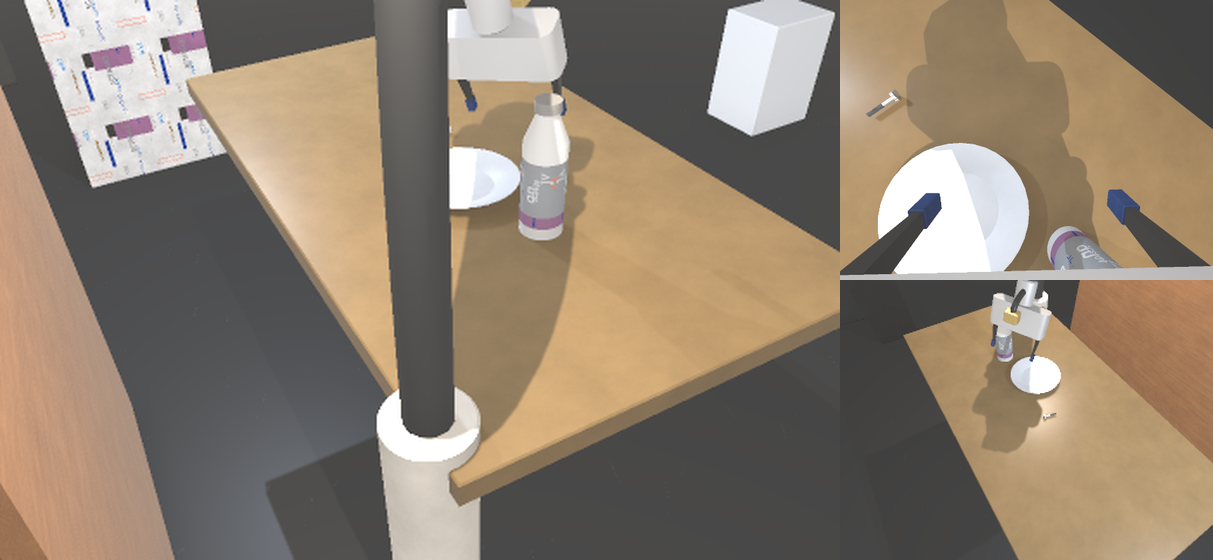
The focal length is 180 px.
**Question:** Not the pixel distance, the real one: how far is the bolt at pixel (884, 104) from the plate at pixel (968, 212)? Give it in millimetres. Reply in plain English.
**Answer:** Around 154 millimeters, point to point.

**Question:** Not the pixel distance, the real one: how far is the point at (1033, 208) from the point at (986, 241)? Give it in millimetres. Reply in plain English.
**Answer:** Around 63 millimeters, point to point.

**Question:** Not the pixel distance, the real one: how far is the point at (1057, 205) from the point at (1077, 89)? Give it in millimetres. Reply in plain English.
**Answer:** Around 153 millimeters, point to point.

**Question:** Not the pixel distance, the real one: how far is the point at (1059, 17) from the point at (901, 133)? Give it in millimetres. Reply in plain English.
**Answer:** Around 257 millimeters, point to point.

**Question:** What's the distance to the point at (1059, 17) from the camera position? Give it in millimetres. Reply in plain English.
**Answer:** The point at (1059, 17) sits about 251 millimeters away.

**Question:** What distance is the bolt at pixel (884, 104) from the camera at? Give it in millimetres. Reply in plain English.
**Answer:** That's 199 millimeters.

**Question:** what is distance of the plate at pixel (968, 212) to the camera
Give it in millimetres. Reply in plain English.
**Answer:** Looks like 201 millimeters.

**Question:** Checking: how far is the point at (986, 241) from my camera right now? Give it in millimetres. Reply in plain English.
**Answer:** I'd say 199 millimeters.

